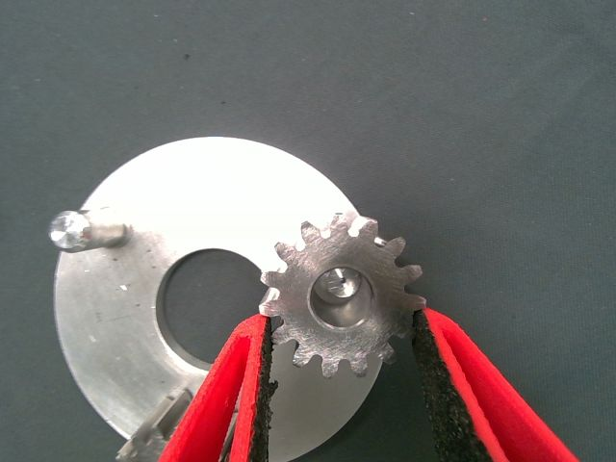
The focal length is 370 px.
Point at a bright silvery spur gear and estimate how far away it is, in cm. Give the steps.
Pixel: (328, 322)
Edge pixels: (297, 365), (377, 230)
Span in pixels = √((377 − 297)² + (365 − 230)²) = 157 px
True span ≈ 3.8 cm
Depth = focal length × true span ÷ span in pixels = 370 × 3.8 ÷ 157 = 9.0 cm
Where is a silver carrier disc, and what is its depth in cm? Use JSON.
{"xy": [195, 194], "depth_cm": 14.4}
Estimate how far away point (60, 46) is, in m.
0.150
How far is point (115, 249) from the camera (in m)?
0.147
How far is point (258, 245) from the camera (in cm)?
14.4
